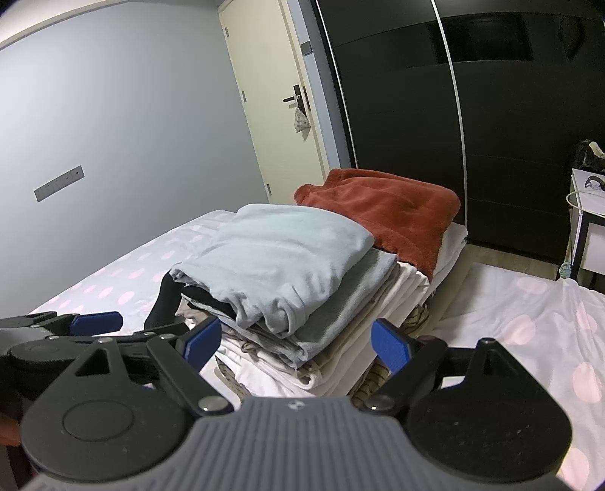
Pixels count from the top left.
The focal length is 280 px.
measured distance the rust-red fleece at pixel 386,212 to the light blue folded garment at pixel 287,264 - 0.22 metres.
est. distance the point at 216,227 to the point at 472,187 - 1.25 metres.
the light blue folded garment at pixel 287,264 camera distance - 0.30 metres.
